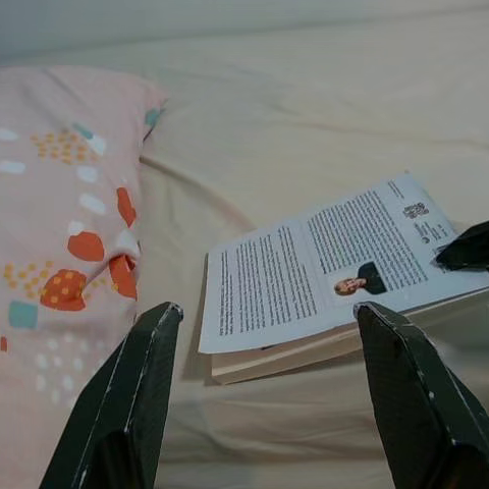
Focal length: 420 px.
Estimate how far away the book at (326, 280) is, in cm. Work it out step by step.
Actual size ≈ 20.6 cm
Edge pixels: (202, 324), (456, 235)
Size in the image = √((456 - 202)² + (324 - 235)²) = 269 px
Depth = focal length · actual size / size in the image = 420 · 20.6 / 269 = 32.2 cm
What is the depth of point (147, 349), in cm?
8.4
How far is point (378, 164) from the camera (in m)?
0.507
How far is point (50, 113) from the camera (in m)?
0.409
